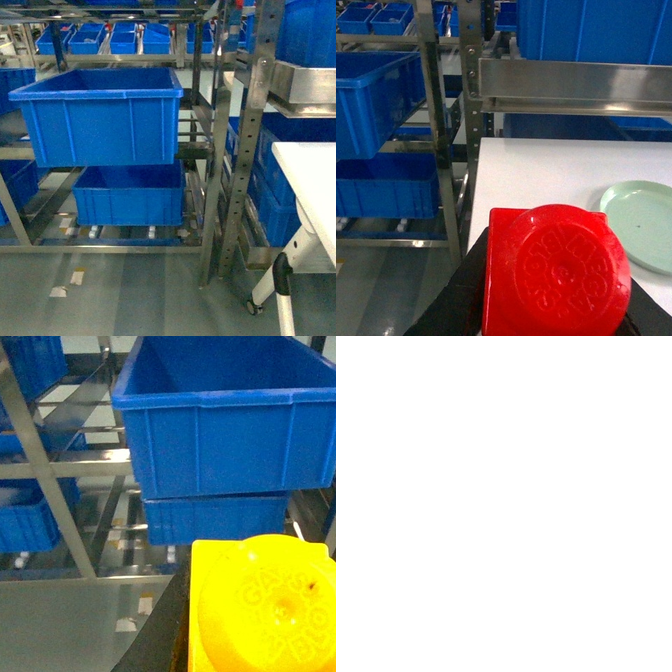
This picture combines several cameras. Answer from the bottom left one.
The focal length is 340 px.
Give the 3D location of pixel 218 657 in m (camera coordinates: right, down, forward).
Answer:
(0.009, 0.028, 0.063)

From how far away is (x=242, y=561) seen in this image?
6.8 cm

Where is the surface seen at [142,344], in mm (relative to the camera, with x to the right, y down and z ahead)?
(-56, -352, 755)

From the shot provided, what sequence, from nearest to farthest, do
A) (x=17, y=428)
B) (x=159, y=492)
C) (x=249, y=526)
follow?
1. (x=159, y=492)
2. (x=17, y=428)
3. (x=249, y=526)

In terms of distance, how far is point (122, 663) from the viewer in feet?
0.21

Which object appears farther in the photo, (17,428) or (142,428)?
(17,428)

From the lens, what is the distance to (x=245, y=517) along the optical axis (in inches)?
39.34

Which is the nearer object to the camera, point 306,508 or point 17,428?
point 17,428

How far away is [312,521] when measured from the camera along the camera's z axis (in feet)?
3.62

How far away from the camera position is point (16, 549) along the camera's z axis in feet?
3.61

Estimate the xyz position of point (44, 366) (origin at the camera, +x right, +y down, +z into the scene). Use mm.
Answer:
(-383, -431, 1119)

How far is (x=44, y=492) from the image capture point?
2.510ft

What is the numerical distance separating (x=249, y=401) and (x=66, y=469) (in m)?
0.42

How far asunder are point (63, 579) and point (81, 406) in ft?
1.59

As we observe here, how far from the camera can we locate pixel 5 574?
104.7 cm

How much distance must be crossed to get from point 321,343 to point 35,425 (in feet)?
3.27

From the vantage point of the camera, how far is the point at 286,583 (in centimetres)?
6.3

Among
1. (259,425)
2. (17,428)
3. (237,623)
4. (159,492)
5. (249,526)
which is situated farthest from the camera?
(249,526)

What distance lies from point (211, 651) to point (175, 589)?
0.02 meters

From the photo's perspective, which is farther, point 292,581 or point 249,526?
point 249,526

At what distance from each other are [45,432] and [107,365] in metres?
0.64

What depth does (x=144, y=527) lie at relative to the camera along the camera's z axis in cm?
126.0
